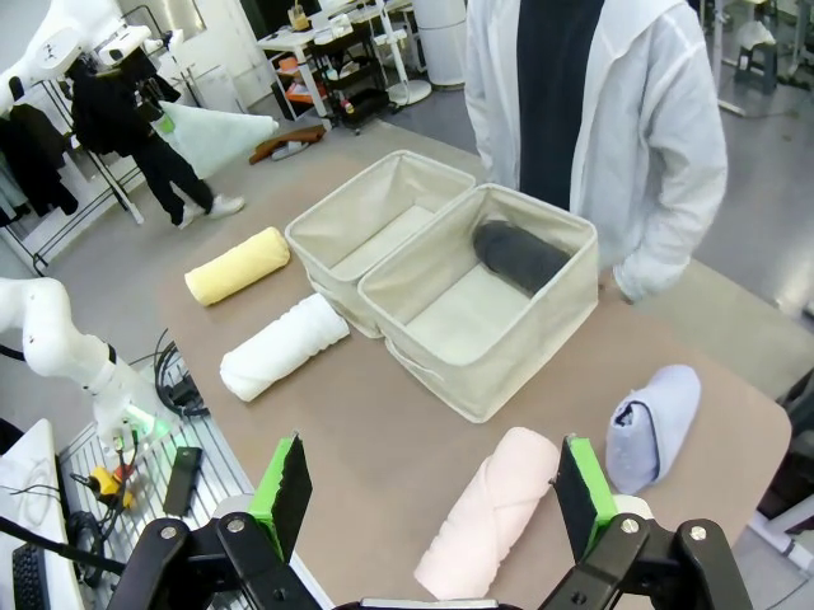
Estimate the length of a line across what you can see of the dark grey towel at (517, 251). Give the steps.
Actual size ~ 8.2 cm
Opposite edges: (503, 278), (529, 232)
Apparent size = sqrt((529 - 503)**2 + (278 - 232)**2) = 53 px
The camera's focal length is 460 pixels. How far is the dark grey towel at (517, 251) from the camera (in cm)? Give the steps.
Distance from the camera = focal length * actual size / apparent size = 460 * 8.2 / 53 = 71.2 cm
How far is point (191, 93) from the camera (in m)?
3.497
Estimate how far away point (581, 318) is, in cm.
65.6
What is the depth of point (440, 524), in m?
0.538
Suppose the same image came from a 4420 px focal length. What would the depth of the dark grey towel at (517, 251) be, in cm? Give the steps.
Distance from the camera = focal length * actual size / apparent size = 4420 * 8.2 / 53 = 683.8 cm
